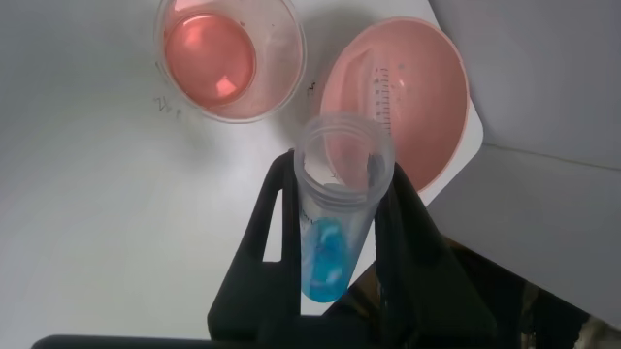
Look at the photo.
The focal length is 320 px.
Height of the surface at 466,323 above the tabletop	247 mm
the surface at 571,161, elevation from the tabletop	96 mm
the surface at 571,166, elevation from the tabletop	95 mm
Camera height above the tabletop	282 mm
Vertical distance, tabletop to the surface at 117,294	0 mm
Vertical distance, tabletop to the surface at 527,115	63 mm
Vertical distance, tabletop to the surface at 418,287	236 mm
